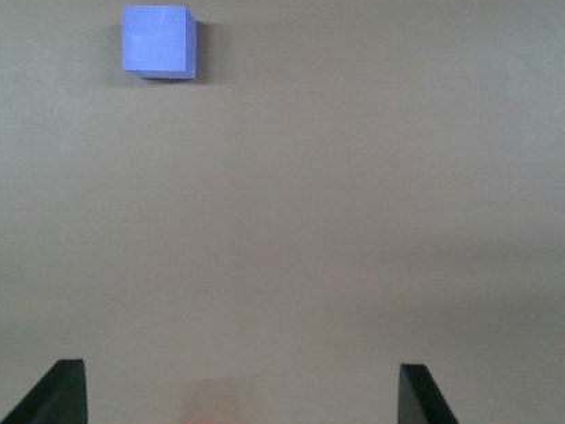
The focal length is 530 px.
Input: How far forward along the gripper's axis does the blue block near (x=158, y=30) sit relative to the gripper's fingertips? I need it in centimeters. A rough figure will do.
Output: 35 centimeters forward.
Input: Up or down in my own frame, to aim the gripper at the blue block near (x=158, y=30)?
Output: Up.
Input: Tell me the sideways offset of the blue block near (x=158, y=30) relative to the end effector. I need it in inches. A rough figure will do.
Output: 4 inches to the left.
